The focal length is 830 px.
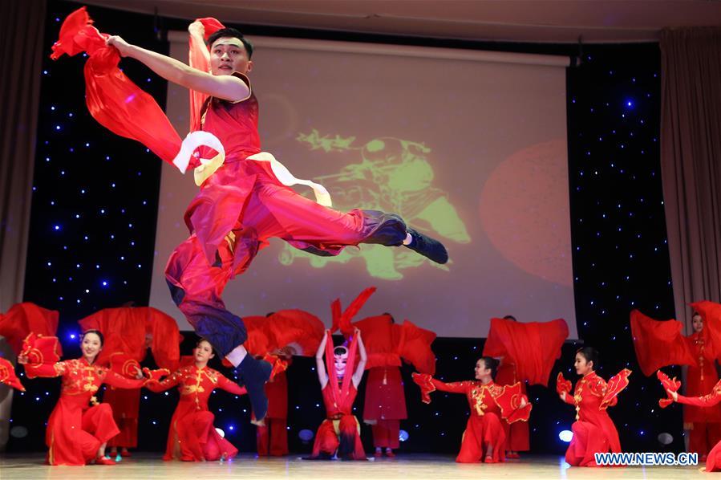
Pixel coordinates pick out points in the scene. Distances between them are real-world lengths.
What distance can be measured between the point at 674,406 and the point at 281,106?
3.87m

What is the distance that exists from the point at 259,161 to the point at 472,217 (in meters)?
3.91

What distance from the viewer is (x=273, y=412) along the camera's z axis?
228 inches

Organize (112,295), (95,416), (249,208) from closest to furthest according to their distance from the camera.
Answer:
(249,208) → (95,416) → (112,295)

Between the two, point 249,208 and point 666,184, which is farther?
point 666,184

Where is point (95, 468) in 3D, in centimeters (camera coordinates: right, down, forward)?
(-150, 129, 467)

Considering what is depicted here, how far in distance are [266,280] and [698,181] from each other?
3560mm

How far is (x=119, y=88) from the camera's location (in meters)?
2.77

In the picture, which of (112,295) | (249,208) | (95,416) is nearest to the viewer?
(249,208)

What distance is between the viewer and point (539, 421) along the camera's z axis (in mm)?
6414

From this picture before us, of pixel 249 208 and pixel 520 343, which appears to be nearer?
pixel 249 208

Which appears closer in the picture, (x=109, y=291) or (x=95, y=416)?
(x=95, y=416)

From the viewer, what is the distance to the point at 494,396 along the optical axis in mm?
5660

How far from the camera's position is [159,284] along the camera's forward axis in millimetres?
6082

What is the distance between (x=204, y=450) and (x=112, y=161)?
234 centimetres

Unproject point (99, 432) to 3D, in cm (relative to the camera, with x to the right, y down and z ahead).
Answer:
(-159, 117, 504)

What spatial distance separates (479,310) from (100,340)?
9.09ft

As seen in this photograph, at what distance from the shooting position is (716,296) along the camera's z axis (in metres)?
6.44

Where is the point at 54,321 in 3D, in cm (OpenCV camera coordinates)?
(-202, 54, 546)

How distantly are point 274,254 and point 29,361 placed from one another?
199cm

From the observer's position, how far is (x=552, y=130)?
6.74 meters

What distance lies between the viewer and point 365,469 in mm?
4684

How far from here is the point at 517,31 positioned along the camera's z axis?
7.04 m
